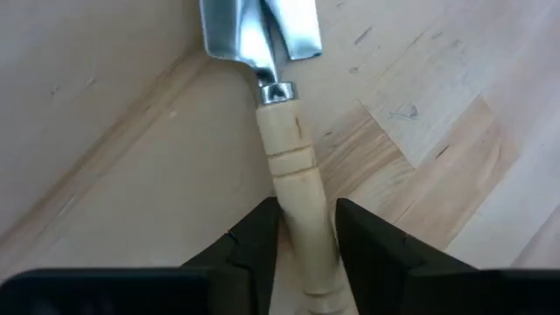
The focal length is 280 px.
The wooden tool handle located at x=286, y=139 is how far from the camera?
About 3.6 inches.

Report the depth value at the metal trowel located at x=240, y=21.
About 3.5 inches.

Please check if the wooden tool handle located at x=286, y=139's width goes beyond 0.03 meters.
No.

